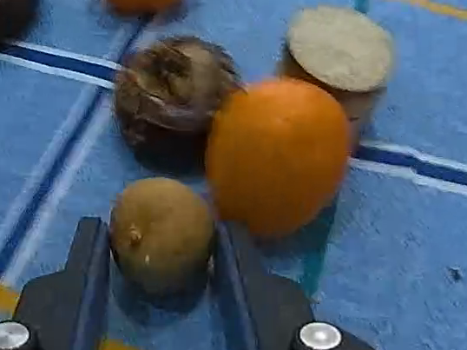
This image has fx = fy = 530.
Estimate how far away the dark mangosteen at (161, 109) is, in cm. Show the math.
Physical span ≈ 3.7 cm
Edge pixels: (139, 151), (200, 38)
Span in pixels = √((200 - 139)² + (151 - 38)²) = 128 px
Distance from the camera = focal length · physical span / span in pixels = 530 · 3.7 / 128 = 15.3 cm
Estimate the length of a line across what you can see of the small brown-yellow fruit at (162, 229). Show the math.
Physical span ≈ 2.8 cm
Edge pixels: (162, 177), (162, 299)
Span in pixels = 299 - 177 = 122 px
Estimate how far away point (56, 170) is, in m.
0.153
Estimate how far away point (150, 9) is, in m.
0.195
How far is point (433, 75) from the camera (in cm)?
16.4
